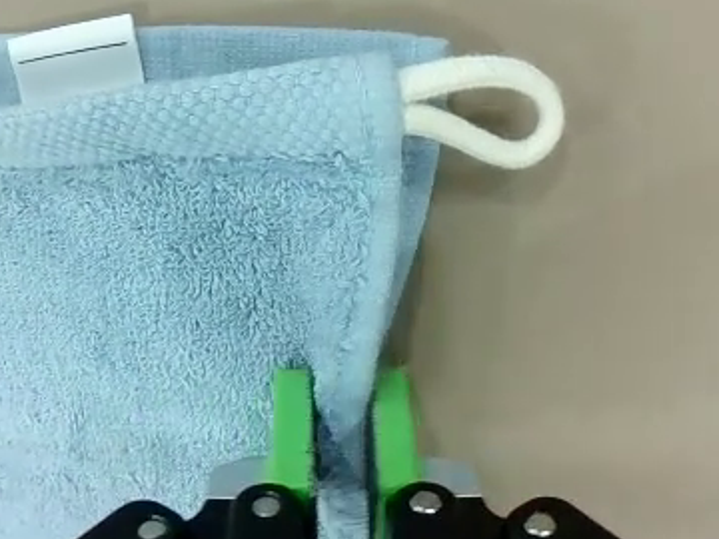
- Tell me how far into the scene the surface at (384, 422) sits, measured from the camera.
a. 13 centimeters
b. 23 centimeters
- a
- Does the surface at (0, 510) appear closer to the camera than the white label at pixel (78, 54) in this picture?
a. No
b. Yes
- a
- Give me the range from the camera to the surface at (20, 338).
a. 29 centimeters
b. 16 centimeters
c. 8 centimeters
- b
- From where this photo was taken, how far away is the surface at (668, 12)?
a. 20 centimeters
b. 13 centimeters
c. 8 centimeters
d. 5 centimeters
- b
